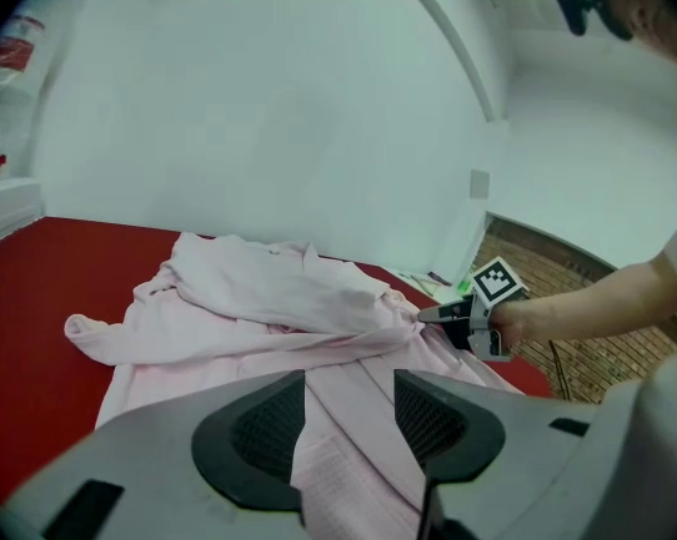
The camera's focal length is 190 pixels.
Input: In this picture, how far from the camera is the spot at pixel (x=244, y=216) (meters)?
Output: 0.505 meters
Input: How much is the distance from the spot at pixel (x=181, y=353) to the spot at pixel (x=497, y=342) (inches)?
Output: 15.6 inches
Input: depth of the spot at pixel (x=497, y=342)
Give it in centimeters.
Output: 22.4 centimeters
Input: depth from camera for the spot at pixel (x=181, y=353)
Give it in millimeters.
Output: 128 millimeters
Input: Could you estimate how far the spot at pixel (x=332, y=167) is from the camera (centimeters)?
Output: 59.3 centimeters
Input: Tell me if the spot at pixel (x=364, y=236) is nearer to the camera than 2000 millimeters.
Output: yes
